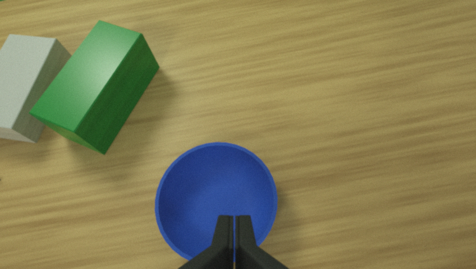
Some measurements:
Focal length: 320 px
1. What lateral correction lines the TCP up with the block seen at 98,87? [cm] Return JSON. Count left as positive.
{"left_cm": 11.8}
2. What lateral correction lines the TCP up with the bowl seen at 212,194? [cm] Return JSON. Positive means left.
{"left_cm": 2.1}
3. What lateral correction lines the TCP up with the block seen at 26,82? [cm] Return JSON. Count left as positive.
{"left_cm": 20.1}
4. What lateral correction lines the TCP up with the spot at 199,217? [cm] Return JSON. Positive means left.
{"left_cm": 3.1}
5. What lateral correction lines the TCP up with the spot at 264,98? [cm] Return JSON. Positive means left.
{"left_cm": -2.8}
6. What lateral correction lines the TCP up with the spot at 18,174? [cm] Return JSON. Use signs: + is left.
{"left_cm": 20.9}
